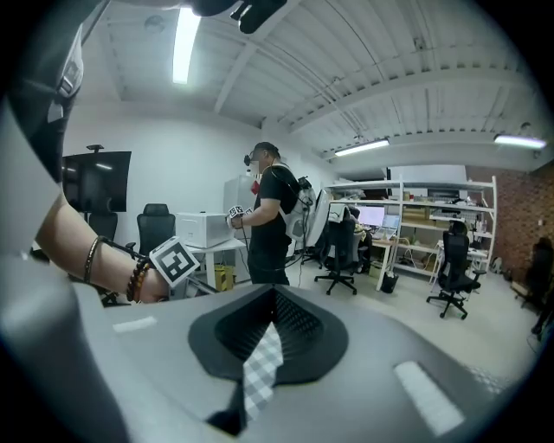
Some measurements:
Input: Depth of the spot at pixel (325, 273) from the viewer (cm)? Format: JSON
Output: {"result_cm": 176}
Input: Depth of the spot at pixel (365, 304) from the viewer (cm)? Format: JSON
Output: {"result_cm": 109}
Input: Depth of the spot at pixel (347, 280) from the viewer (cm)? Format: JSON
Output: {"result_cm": 154}
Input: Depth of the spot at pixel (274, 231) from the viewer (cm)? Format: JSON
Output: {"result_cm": 69}
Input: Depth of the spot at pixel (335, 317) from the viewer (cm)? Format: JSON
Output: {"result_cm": 7}
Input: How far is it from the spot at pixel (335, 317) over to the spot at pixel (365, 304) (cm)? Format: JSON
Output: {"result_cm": 162}
